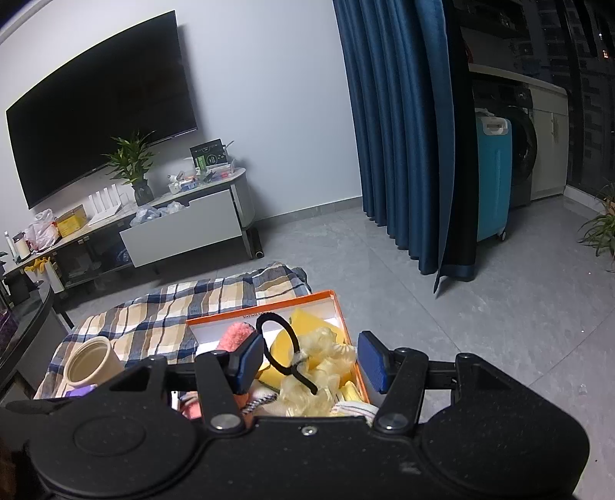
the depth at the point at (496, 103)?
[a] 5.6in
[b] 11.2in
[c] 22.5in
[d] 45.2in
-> [d] 45.2in
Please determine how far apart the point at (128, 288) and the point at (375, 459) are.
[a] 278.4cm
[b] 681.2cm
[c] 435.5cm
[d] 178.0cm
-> [d] 178.0cm
